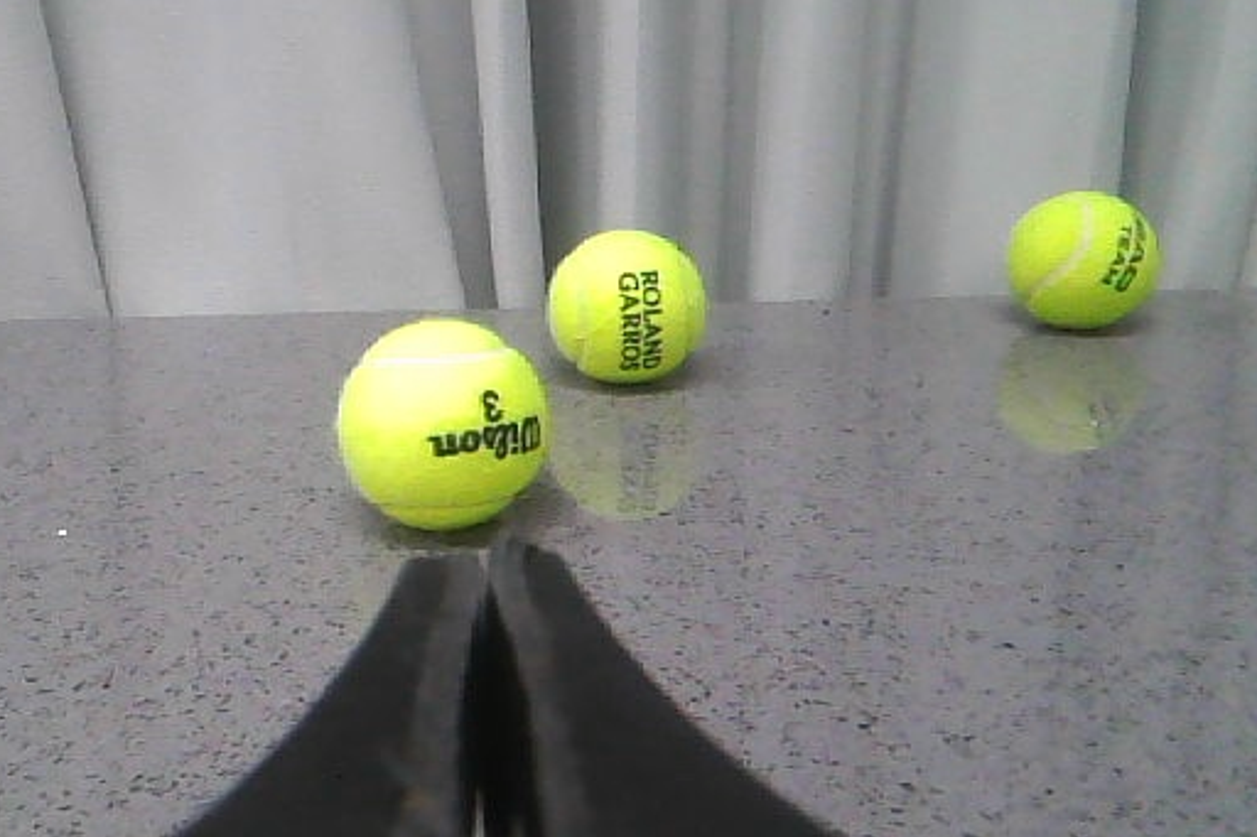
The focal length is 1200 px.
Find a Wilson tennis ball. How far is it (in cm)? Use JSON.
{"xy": [443, 408], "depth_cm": 36.3}
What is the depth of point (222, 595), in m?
0.361
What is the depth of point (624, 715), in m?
0.086
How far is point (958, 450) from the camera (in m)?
0.448
